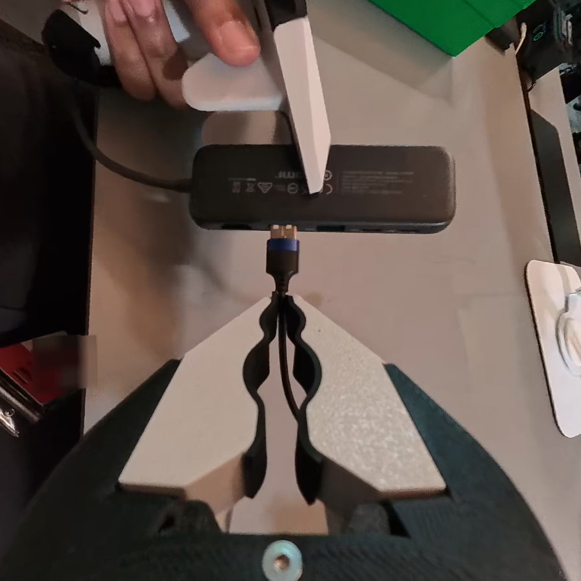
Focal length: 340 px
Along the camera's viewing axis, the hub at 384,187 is 16.0 centimetres out.
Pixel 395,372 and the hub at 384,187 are 9.8 centimetres apart.
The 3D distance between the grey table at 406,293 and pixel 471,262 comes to 12.3 centimetres.
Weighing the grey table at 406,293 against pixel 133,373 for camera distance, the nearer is pixel 133,373.
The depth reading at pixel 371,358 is 9.5 centimetres.
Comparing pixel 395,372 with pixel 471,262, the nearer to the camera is pixel 395,372.
